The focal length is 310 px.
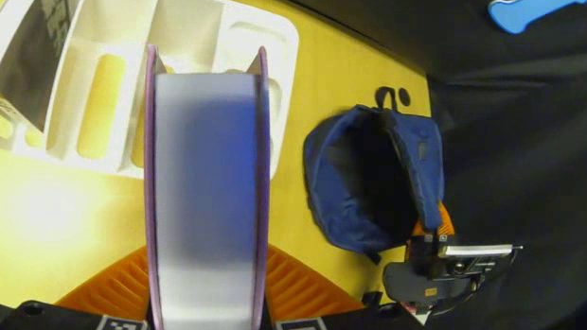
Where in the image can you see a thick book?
[205,217]

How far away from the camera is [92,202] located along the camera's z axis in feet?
1.212

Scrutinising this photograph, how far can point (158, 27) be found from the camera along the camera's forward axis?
0.332 metres

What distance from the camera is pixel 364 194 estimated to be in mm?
630

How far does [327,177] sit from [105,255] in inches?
16.38

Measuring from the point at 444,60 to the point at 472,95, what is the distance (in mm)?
222

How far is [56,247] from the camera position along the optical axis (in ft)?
1.092

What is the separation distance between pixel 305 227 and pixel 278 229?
59 mm

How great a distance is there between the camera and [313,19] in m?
0.619

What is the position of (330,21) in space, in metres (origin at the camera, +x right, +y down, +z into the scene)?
(0.108, -0.378, 0.647)

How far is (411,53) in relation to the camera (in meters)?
0.699

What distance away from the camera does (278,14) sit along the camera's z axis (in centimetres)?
56.0

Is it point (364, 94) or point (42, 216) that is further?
point (364, 94)

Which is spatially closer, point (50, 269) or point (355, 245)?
point (50, 269)

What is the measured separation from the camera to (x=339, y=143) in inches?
23.39

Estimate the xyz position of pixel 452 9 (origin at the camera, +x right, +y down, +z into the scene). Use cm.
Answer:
(33.2, -30.7, 45.7)

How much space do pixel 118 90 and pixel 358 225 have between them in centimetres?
53.3

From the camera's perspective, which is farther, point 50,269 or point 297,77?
point 297,77
